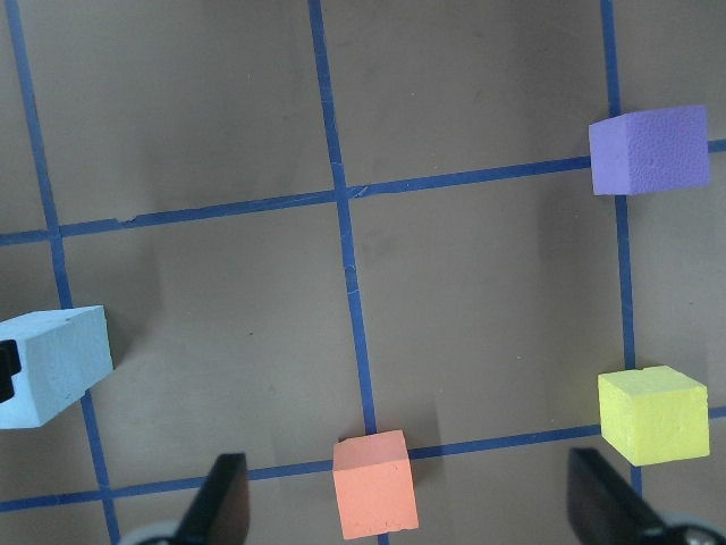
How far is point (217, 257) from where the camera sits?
1.471ft

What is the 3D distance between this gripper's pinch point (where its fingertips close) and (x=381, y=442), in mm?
305

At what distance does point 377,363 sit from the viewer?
463 millimetres

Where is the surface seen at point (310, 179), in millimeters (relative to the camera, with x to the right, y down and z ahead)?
(-46, -77, 441)

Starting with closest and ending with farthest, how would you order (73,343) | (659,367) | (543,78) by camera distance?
1. (73,343)
2. (543,78)
3. (659,367)

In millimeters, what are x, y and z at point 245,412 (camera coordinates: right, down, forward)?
(-106, 124, 467)

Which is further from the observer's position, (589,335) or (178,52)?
(589,335)

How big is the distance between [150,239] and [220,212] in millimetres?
64

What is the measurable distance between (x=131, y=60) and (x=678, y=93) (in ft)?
1.48

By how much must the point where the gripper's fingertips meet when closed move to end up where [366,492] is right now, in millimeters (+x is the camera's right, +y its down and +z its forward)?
(-11, 115, 255)

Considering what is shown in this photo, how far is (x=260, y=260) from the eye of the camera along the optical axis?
44.9 centimetres

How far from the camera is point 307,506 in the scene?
18.87 inches

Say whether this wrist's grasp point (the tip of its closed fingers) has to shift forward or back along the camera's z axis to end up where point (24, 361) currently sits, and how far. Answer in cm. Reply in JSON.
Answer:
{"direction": "forward", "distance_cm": 18.3}

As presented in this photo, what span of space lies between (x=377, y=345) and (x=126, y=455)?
0.24 meters

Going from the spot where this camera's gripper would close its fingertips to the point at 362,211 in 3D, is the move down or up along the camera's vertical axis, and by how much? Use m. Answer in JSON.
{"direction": "up", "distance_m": 0.109}

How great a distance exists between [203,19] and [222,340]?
264mm

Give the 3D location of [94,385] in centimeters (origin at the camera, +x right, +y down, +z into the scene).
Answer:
(-23.7, 9.9, 46.1)

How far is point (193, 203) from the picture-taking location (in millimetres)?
442

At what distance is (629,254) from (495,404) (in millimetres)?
175

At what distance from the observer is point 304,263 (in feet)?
1.48

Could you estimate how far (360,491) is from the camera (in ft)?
1.36

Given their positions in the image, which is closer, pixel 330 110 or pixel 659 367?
pixel 330 110

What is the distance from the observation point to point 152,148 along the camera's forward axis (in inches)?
17.15

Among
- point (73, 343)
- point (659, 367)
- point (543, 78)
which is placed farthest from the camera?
point (659, 367)

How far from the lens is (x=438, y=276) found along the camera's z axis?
45.5cm

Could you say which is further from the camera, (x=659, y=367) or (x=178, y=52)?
(x=659, y=367)

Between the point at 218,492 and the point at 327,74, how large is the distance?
37.4 cm
